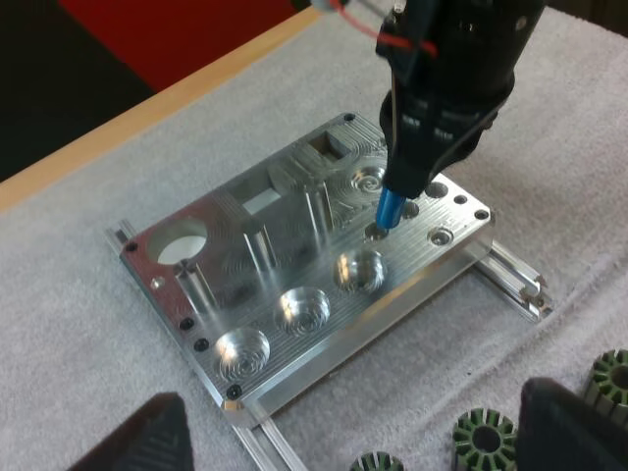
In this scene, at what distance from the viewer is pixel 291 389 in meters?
0.40

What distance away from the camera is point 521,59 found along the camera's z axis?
0.64 metres

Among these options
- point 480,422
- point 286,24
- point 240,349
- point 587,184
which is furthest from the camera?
point 286,24

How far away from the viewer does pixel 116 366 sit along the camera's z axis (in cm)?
46.8

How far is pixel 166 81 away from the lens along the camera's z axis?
3.392 feet

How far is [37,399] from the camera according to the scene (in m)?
0.46

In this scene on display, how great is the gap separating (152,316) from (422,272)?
0.23m

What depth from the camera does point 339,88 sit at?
0.65 m

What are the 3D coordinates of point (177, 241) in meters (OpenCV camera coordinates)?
(-0.120, -0.004, 0.481)

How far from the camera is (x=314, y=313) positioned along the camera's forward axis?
41.1 centimetres

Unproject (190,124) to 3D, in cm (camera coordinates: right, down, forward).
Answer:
(-14.6, -13.2, 64.5)

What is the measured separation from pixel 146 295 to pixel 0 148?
626 millimetres

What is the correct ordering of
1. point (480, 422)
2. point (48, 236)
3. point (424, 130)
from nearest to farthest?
1. point (424, 130)
2. point (480, 422)
3. point (48, 236)

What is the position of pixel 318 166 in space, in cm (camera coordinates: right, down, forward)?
(-0.7, -6.7, 50.2)

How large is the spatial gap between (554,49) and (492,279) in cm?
31.8

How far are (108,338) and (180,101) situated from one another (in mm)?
302

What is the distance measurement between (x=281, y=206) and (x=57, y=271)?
0.722ft

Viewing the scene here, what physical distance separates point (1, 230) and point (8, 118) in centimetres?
39.6

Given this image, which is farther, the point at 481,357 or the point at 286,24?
the point at 286,24

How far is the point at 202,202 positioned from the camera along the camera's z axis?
1.598 feet

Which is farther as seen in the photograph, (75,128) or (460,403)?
(75,128)

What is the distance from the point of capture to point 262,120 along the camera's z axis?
2.080 ft

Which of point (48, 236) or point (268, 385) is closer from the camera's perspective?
point (268, 385)
